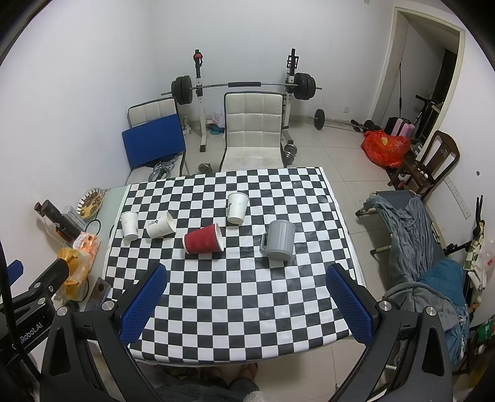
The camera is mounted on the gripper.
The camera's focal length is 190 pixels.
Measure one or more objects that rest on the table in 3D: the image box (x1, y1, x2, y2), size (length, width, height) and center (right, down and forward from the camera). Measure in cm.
gray mug: [260, 220, 296, 261]; [10.5, 9.5, 8.0]; [8.7, 12.6, 55.8] cm
red paper cup: [183, 224, 224, 254]; [11.3, 6.9, 8.6]; [-13.1, 12.2, 55.5] cm
white paper cup: [146, 211, 176, 239]; [10.1, 6.1, 7.1]; [-28.3, 9.1, 58.6] cm
white paper cup: [227, 192, 249, 225]; [8.7, 6.5, 6.7]; [-3.3, 3.2, 63.9] cm

